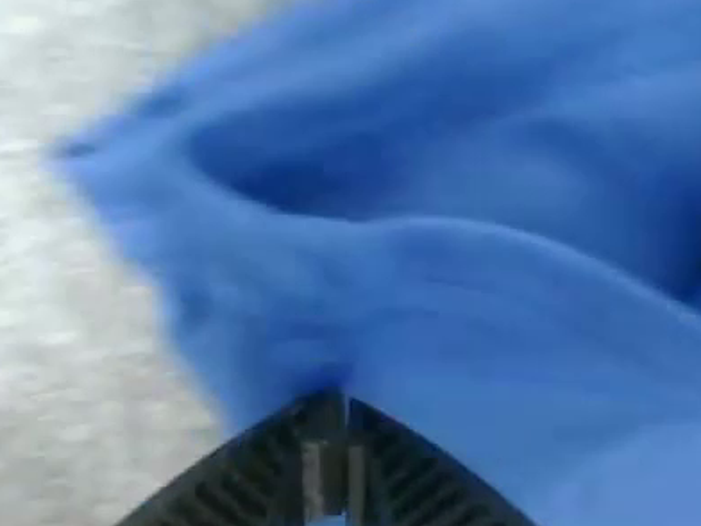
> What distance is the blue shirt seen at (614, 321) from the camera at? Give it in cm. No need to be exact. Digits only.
14
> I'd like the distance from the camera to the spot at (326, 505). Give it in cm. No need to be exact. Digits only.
12
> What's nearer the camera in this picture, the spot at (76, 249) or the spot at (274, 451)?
spot at (274, 451)
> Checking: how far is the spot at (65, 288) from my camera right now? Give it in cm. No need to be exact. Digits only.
15
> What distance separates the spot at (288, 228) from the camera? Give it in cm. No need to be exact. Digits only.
13
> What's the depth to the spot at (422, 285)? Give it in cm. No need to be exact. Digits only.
14
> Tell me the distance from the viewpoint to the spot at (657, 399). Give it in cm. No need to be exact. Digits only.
14
